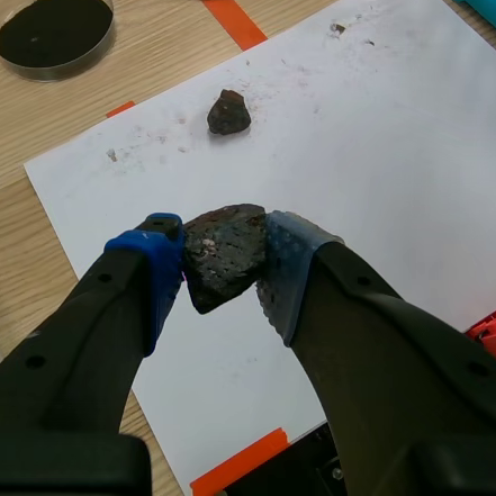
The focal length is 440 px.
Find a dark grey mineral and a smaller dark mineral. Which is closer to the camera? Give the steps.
Dark grey mineral: at (224, 254), depth: about 13.4 cm
Smaller dark mineral: at (228, 118), depth: about 25.7 cm
Depths: 13.4 < 25.7
Closer: dark grey mineral
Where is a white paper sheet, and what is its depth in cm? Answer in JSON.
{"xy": [391, 135], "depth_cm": 26.1}
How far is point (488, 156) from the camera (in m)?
0.252
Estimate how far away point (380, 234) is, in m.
0.239
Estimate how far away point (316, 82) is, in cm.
27.9
